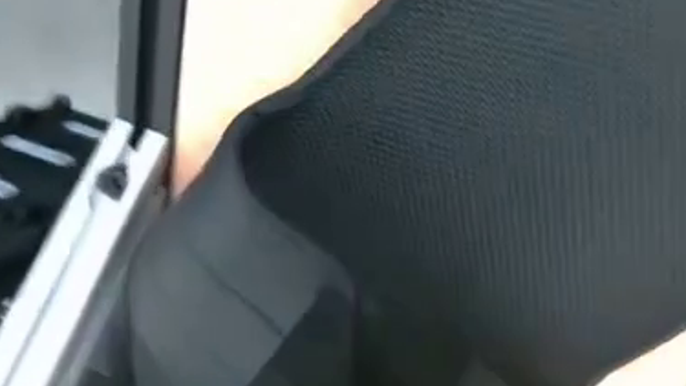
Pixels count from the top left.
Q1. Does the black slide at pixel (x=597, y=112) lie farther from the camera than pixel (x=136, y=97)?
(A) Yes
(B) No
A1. (B)

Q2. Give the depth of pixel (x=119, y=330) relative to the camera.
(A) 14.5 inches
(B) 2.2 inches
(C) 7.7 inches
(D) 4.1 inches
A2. (C)

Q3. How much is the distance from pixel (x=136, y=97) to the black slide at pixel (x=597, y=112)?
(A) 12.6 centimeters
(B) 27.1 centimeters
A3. (A)

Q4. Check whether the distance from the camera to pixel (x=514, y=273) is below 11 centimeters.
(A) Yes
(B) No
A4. (B)

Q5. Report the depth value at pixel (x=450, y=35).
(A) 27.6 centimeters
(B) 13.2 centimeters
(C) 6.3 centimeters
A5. (B)

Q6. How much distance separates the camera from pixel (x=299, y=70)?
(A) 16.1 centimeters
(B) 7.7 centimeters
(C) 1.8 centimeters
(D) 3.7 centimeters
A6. (A)

